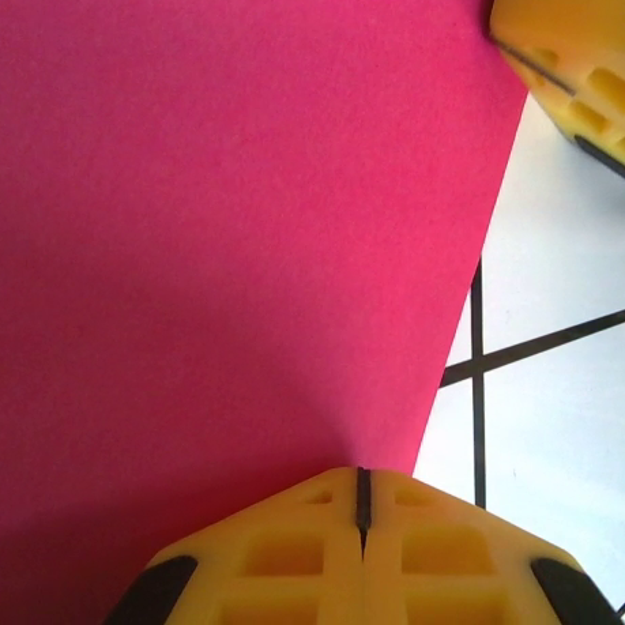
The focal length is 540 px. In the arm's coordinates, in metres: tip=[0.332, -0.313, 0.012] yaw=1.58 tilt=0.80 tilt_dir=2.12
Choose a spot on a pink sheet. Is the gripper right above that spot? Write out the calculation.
Pink sheet: pixel (211, 188)
Spot straight below the gripper: (348, 490)
Offset right in the image ≈ -0.026 m
Offset up in the image ≈ 0.051 m
Image right, in the arm's axes = (cos(yaw), sin(yaw)) = (cos(1.58), sin(1.58)) = (-0.009, 1.000)
Image up, in the arm's axes = (-sin(yaw), cos(yaw)) = (-1.000, -0.009)
Move = offset right · image right + offset up · image up = -0.026 · (-0.009, 1.000) + 0.051 · (-1.000, -0.009) = (-0.051, -0.026) m
Goal = tip + move = (0.332, -0.313) + (-0.051, -0.026) = (0.281, -0.339) m
Length of the move = √((-0.051)² + (-0.026)²) = 0.057 m
Lined up (within 0.02 m)? 0.057 ≥ 0.02, so no
